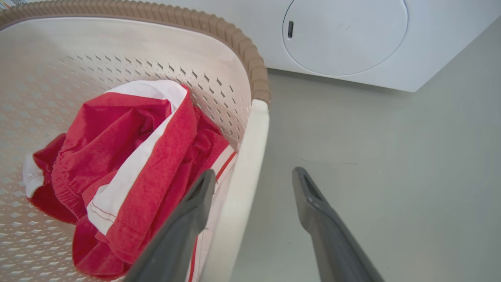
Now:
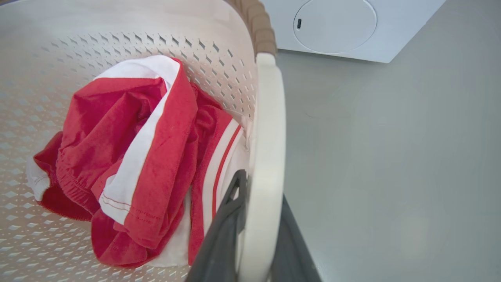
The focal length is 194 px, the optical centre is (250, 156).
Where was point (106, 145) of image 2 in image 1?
moved
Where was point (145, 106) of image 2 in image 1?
moved
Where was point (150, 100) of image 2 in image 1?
moved
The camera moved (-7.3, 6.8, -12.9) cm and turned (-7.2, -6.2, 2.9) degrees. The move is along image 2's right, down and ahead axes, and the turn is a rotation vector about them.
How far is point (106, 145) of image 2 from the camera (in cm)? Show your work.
Match in image 1: it moved, so can't triangulate
Depth ~ 15.8 cm
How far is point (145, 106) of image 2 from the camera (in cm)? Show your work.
Match in image 1: it moved, so can't triangulate
Depth ~ 16.9 cm
